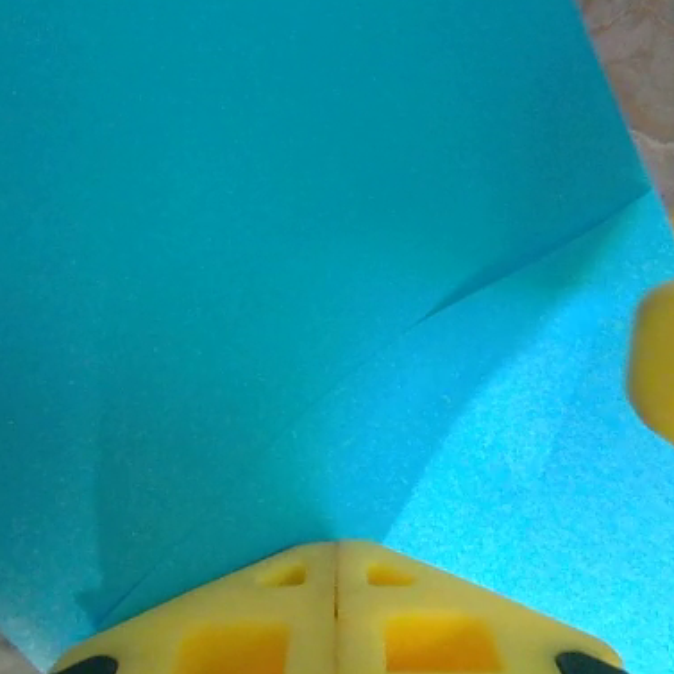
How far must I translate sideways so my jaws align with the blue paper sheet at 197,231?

0.014 meters left.

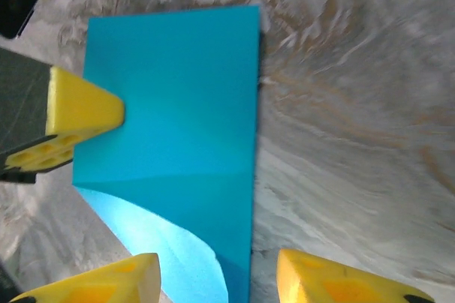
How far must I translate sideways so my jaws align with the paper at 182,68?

0.020 meters left.

